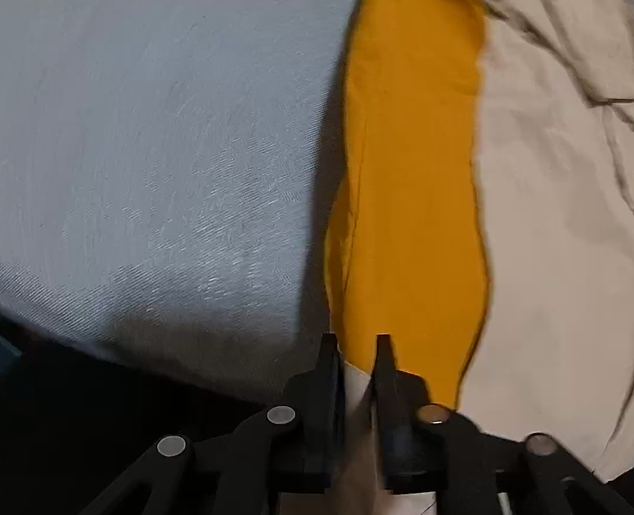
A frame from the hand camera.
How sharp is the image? Somewhat soft, with little fine detail
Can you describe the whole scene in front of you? A smooth, slightly shiny grey fabric surface fills the upper left, and a cream cloth with a wide mustard-yellow band lies along the right side. Your two black gripper fingers reach in from the bottom, with a bit of pale cloth between them. The lower left corner is very dark.
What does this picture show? Your black gripper's two fingers are at the edge of a cream and mustard-yellow cloth lying beside a grey fabric-covered surface.
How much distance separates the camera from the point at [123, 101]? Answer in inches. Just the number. 6.4
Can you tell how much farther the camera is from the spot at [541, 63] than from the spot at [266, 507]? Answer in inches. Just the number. 7.3
